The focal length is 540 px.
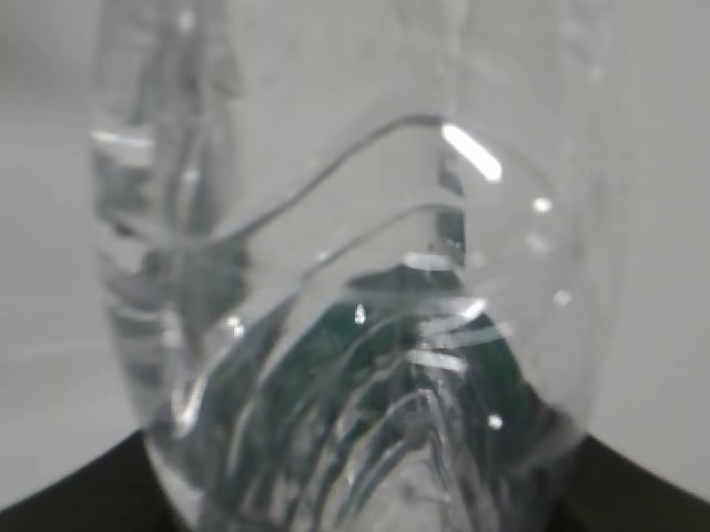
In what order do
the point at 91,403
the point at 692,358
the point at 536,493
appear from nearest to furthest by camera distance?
the point at 536,493
the point at 91,403
the point at 692,358

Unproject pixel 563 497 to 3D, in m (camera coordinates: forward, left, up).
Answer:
(0.064, -0.024, -0.029)

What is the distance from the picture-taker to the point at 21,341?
0.246 metres

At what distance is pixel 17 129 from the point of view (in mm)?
226

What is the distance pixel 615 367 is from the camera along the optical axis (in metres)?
0.387

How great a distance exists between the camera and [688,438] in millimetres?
366

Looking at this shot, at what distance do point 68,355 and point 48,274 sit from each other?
0.044 meters

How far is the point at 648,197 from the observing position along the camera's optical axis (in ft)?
1.231

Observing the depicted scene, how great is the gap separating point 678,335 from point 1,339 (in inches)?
15.44

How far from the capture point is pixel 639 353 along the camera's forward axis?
380 mm

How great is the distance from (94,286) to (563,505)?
0.860 ft

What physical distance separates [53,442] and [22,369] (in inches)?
1.83

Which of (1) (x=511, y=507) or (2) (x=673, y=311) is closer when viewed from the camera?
(1) (x=511, y=507)

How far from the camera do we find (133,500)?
0.210 ft

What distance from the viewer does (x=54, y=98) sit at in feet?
0.778

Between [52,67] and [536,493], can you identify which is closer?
[536,493]

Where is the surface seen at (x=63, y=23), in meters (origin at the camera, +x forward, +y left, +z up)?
(0.235, 0.126, 0.095)
